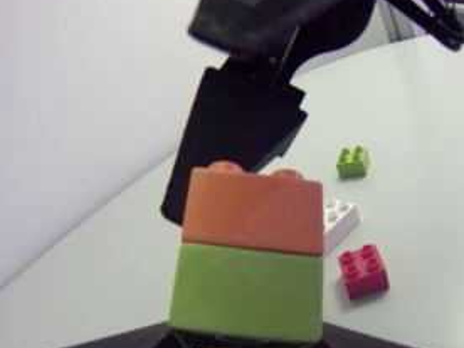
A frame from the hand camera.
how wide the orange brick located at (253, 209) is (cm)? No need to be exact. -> 2
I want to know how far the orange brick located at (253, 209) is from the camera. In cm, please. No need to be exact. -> 9
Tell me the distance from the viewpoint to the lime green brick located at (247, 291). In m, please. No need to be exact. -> 0.08
